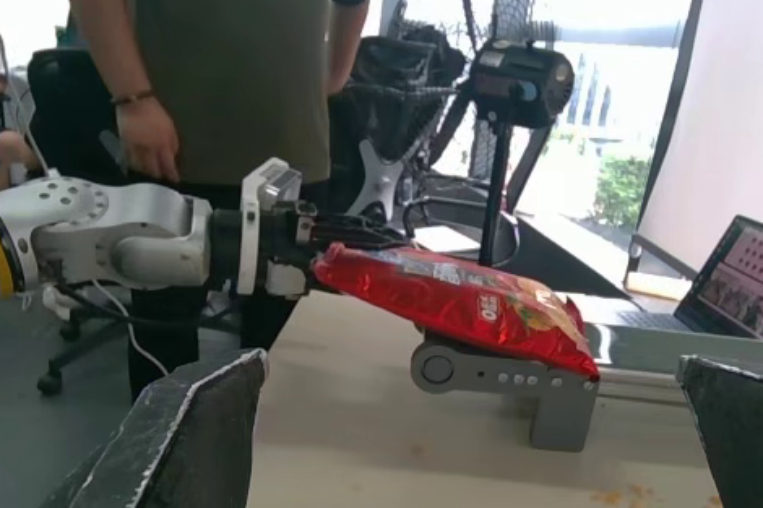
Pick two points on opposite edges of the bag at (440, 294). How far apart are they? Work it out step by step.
Physical size ≈ 19.2 cm
Edges: (318, 259), (583, 336)
Size in pixels = √((583 − 318)² + (336 − 259)²) = 276 px
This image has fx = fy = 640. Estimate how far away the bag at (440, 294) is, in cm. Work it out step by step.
Depth = focal length × physical size ÷ size in pixels = 640 × 19.2 ÷ 276 = 44.5 cm
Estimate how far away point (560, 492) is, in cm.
40.9
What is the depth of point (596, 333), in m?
0.506
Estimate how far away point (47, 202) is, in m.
0.387
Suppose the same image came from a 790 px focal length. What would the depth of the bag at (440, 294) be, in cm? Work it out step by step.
Depth = focal length × physical size ÷ size in pixels = 790 × 19.2 ÷ 276 = 55.0 cm
